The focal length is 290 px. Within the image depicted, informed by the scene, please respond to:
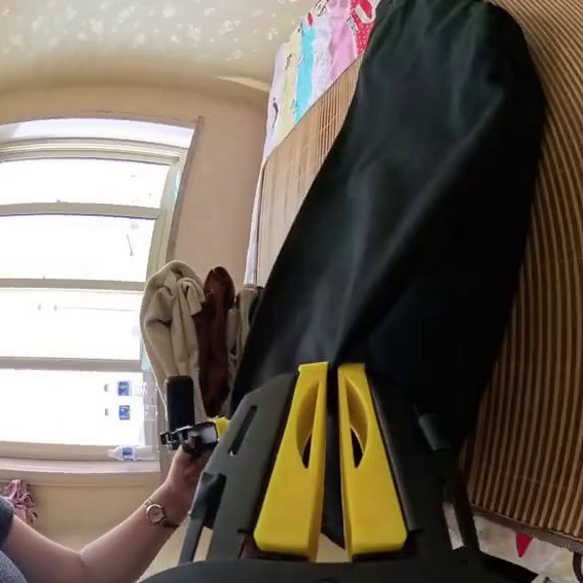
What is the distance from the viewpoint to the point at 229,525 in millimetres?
52

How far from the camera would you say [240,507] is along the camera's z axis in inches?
2.21

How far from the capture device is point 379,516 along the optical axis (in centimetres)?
5.1

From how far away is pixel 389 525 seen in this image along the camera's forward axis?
4.8cm

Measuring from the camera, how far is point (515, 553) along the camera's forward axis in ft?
0.317

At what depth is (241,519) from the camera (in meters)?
0.053

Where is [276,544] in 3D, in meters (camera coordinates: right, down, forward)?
(-0.005, 0.054, 0.047)

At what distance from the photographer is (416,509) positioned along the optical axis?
0.166 feet

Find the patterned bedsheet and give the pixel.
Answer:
[328,44]

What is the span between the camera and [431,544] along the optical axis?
0.136 feet
